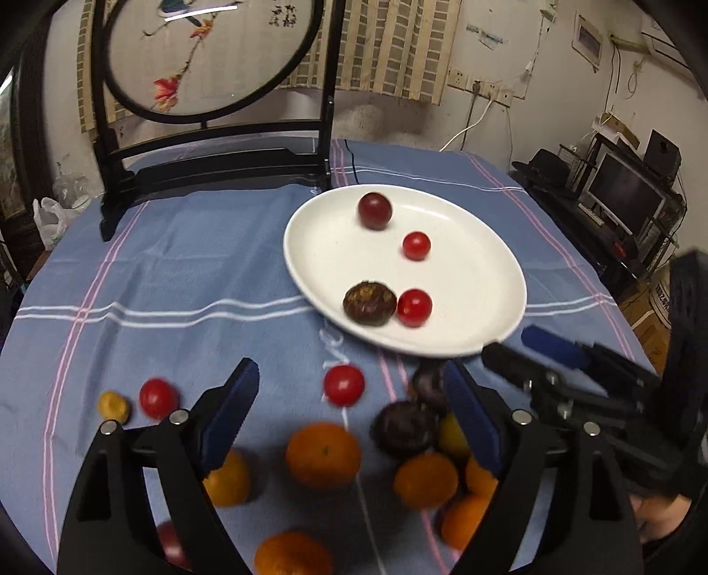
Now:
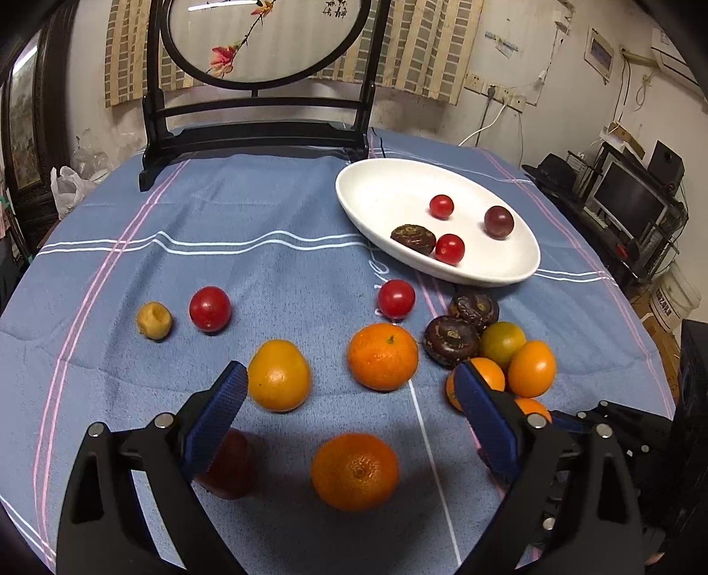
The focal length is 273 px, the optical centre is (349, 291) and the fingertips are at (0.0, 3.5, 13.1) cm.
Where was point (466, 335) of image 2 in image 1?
[419, 426]
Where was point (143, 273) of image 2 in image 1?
[100, 353]
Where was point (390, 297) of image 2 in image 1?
[335, 386]
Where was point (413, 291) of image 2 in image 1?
[362, 377]
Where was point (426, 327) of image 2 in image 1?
[376, 418]
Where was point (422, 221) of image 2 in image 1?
[384, 272]
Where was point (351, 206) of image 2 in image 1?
[298, 267]
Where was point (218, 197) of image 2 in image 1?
[171, 252]
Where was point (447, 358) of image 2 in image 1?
[395, 454]
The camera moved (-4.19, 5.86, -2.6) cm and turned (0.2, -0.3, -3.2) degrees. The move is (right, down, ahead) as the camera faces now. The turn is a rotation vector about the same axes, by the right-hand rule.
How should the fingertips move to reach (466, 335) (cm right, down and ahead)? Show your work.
In image 1: (419, 426)
Lens distortion: too large to triangulate
Depth by eye ≈ 18.2 cm
Right of the camera ≈ 8.4 cm
Down from the camera ≈ 3.2 cm
Offset = (right, down, depth) - fingertips = (8.4, 3.2, 18.2) - (0.0, 3.5, 13.1) = (8.4, -0.3, 5.1) cm
Between the fingers? no
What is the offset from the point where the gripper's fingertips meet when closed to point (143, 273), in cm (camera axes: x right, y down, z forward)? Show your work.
In image 1: (100, 353)
Lens distortion: too large to triangulate
Depth by eye ≈ 18.9 cm
Right of the camera ≈ -18.2 cm
Down from the camera ≈ -1.5 cm
Offset = (right, down, depth) - fingertips = (-18.2, -1.5, 18.9) - (0.0, 3.5, 13.1) = (-18.2, -5.0, 5.8) cm
Between the fingers? no
